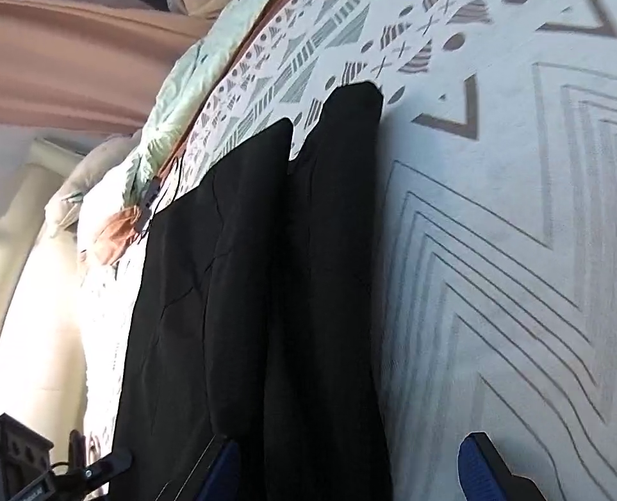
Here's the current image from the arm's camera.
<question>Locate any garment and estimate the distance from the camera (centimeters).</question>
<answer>[265, 296], 16.1 centimeters</answer>
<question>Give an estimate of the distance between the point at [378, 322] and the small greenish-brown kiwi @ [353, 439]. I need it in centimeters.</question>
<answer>Not in view.</answer>
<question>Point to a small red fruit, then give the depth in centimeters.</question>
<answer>No small red fruit in view.</answer>
